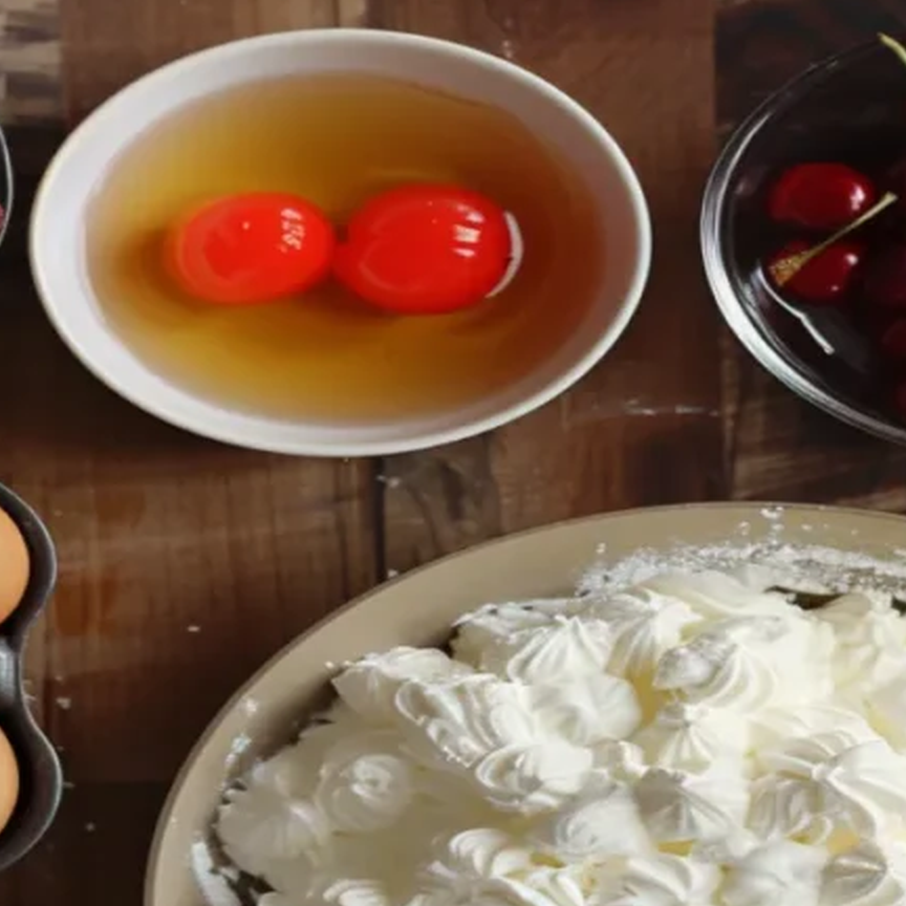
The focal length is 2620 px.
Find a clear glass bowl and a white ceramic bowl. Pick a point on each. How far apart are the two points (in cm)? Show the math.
Clear glass bowl: at (883, 137), depth ≈ 55.3 cm
White ceramic bowl: at (332, 59), depth ≈ 55.2 cm
Offset in the image plane ≈ 11.7 cm
Depth offset = 55.3 - 55.2 = 0.1 cm
Distance = √(offset in the image plane² + depth offset²) = √(11.7² + 0.1²) = 11.7 cm
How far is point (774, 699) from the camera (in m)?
0.522
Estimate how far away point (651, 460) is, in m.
0.564
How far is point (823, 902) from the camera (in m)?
0.504
